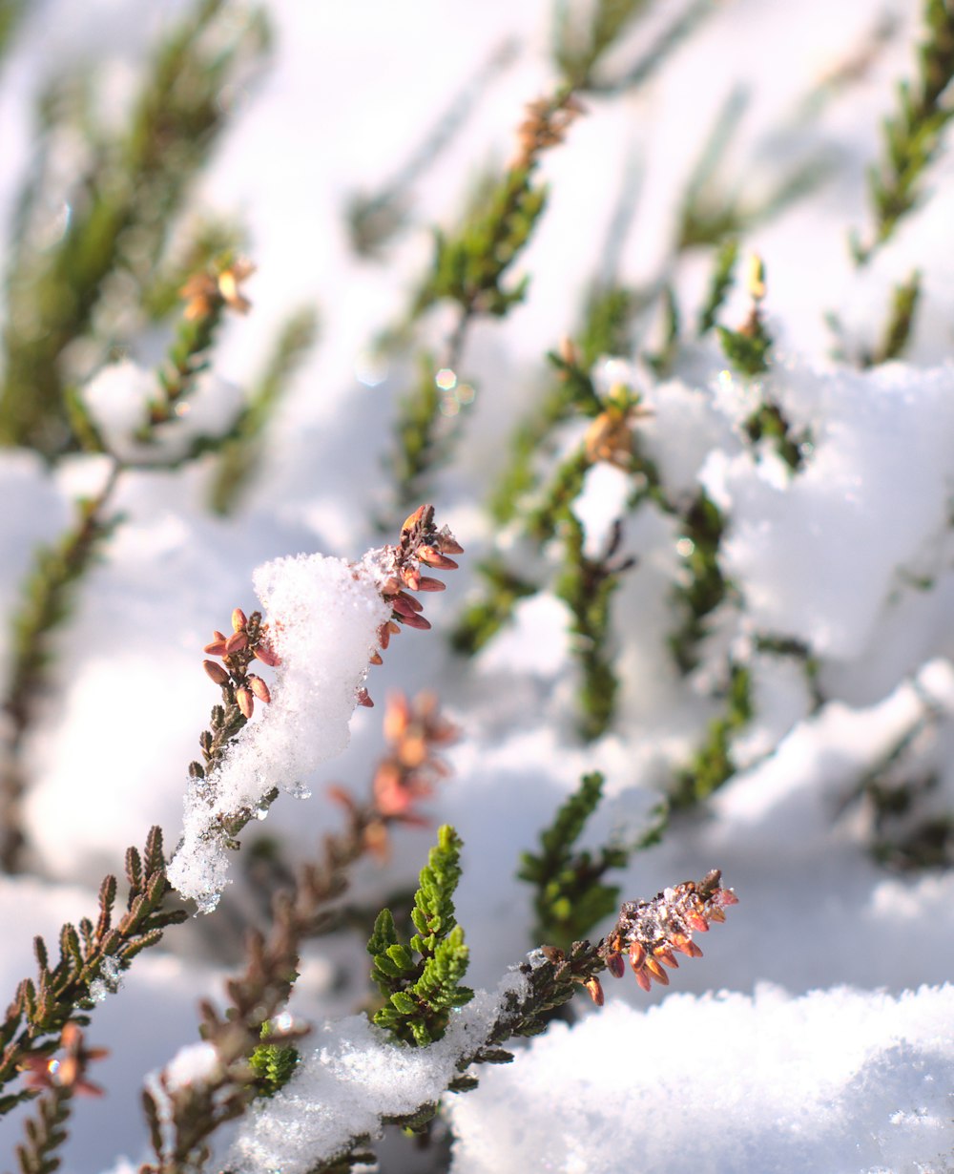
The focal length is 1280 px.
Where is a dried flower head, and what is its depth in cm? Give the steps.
Pixel: (411, 576)
Opposite edges: (363, 704), (432, 507)
Size in the image = sqrt((432 - 363)^2 + (704 - 507)^2) = 209 px
Physical size ≈ 1.7 cm
Depth = focal length * physical size / size in the image = 1280 * 1.7 / 209 = 10.4 cm
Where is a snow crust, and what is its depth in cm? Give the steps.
Pixel: (296, 713)
Opposite edges: (194, 896), (352, 568)
Size in the image = sqrt((352 - 194)^2 + (896 - 568)^2) = 364 px
Physical size ≈ 3.0 cm
Depth = focal length * physical size / size in the image = 1280 * 3.0 / 364 = 10.5 cm
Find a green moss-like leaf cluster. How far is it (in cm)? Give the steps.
Pixel: (424, 955)
Opposite edges: (407, 1042), (445, 825)
Size in the image = sqrt((445 - 407)^2 + (1042 - 825)^2) = 220 px
Physical size ≈ 1.8 cm
Depth = focal length * physical size / size in the image = 1280 * 1.8 / 220 = 10.5 cm
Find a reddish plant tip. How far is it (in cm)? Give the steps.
Pixel: (664, 929)
Opposite edges: (608, 969), (730, 889)
Size in the image = sqrt((730 - 608)^2 + (969 - 889)^2) = 146 px
Physical size ≈ 1.2 cm
Depth = focal length * physical size / size in the image = 1280 * 1.2 / 146 = 10.5 cm
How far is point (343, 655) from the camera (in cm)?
10.3
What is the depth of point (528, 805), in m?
0.166
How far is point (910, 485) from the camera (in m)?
0.151
